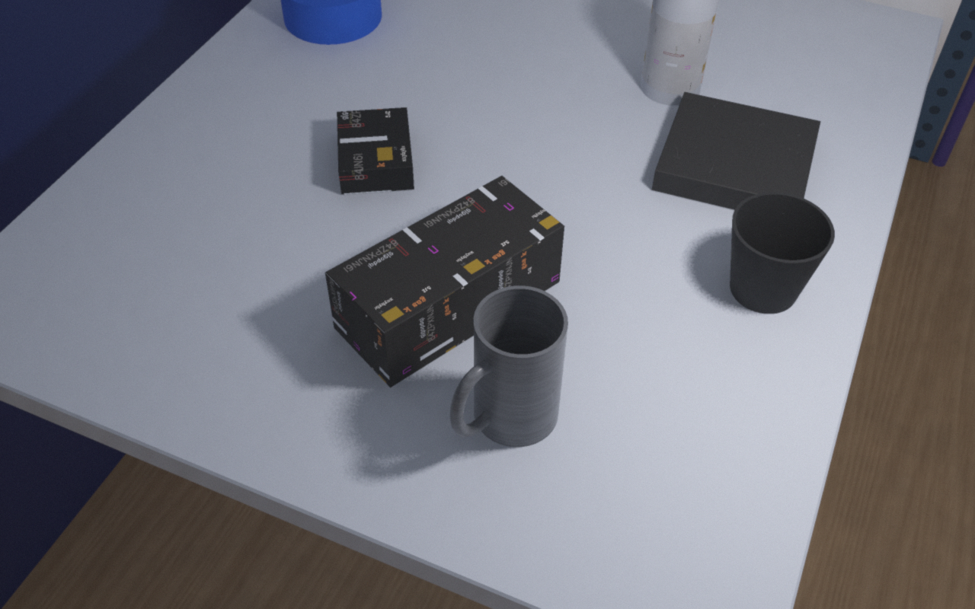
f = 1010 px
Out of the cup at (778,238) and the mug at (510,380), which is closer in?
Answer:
the mug
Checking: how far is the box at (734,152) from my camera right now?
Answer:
978 millimetres
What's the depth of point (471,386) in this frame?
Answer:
711 millimetres
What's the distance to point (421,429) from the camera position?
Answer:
795 millimetres
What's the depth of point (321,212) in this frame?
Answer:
956 millimetres
